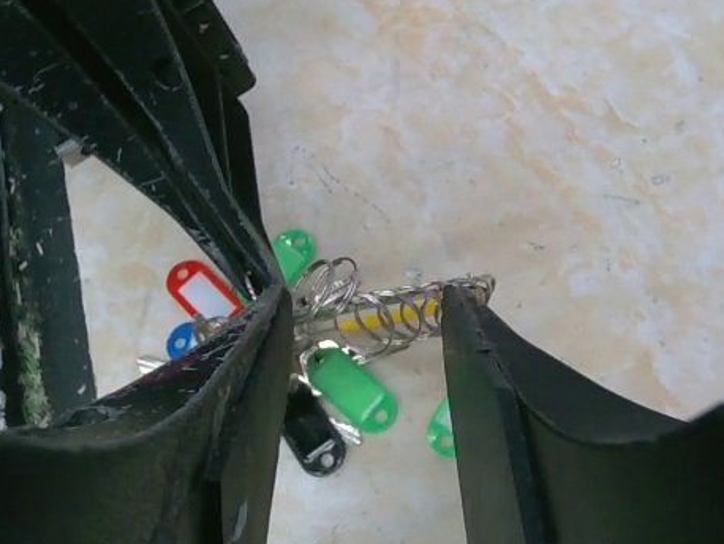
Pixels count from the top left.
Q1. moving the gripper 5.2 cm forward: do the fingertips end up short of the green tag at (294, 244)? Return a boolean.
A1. true

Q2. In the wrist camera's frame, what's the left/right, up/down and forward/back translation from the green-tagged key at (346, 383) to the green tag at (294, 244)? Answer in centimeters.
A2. left 2.9, up 6.4 and forward 3.0

